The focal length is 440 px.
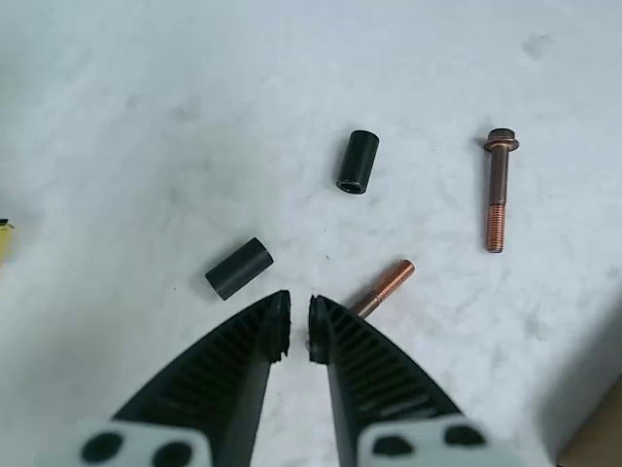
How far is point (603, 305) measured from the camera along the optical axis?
24.8cm

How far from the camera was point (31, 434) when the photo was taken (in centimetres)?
21.3

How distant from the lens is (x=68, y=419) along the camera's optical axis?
21.6 centimetres

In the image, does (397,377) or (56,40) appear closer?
(397,377)

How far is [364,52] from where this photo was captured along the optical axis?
0.28 metres

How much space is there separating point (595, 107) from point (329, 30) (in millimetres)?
177

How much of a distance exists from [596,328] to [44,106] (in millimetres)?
339

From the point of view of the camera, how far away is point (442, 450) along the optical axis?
0.07 meters

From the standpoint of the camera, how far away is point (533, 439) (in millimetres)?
229

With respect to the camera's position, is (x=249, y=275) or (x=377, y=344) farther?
(x=249, y=275)

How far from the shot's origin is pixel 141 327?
9.06 inches

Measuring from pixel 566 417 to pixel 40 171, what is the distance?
1.037 ft

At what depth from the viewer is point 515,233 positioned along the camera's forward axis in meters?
0.26

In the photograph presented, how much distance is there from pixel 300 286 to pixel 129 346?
9.3 cm

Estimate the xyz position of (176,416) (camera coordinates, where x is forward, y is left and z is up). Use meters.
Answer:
(0.082, 0.027, -0.034)

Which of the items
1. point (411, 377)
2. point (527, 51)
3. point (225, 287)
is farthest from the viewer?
point (527, 51)

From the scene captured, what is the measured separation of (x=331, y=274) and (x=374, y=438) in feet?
0.55

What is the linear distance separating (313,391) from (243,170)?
0.421 ft

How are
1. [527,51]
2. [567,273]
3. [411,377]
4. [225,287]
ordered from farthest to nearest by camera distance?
[527,51], [567,273], [225,287], [411,377]

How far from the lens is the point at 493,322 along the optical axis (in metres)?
0.24

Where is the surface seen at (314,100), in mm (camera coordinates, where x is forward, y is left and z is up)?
(269, 3, 82)

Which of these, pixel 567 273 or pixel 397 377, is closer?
pixel 397 377

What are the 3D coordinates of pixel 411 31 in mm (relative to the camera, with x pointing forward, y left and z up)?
(287, -60, 132)
